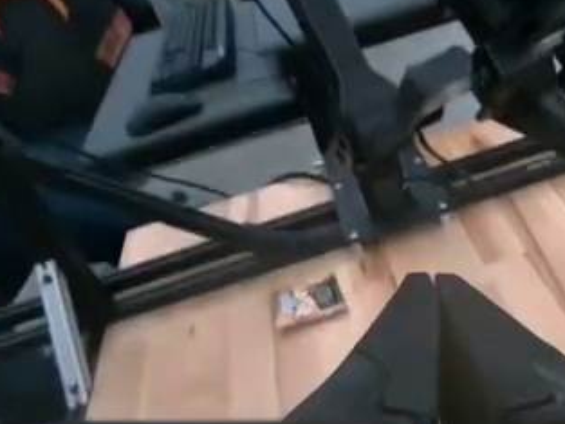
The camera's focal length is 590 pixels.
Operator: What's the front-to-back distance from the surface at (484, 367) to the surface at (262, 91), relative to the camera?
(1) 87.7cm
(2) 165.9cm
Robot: 1
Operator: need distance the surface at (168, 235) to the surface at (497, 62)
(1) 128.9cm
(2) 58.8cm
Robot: 2
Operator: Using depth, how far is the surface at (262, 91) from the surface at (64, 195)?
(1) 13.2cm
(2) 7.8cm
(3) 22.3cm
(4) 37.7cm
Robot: 4
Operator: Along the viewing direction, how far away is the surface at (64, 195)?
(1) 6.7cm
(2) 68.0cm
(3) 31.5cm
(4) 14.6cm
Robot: 2
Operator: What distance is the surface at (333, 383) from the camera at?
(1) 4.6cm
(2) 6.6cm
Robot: 2
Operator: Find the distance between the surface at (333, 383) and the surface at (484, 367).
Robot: 1.9cm
